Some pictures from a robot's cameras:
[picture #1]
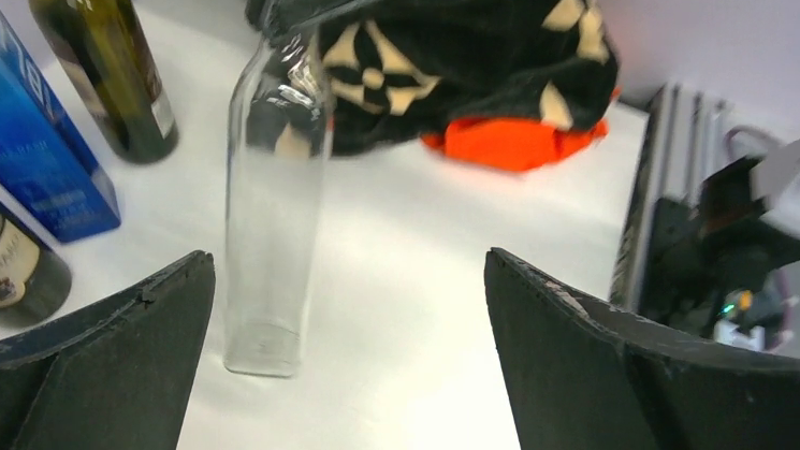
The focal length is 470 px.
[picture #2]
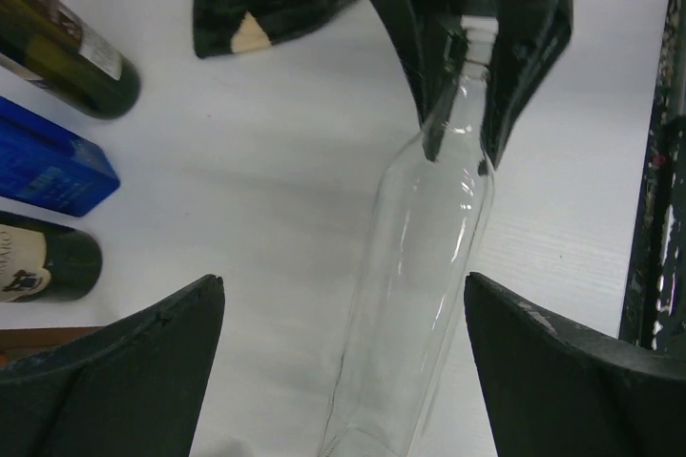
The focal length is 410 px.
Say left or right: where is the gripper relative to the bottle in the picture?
right
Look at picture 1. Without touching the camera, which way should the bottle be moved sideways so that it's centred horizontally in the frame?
right
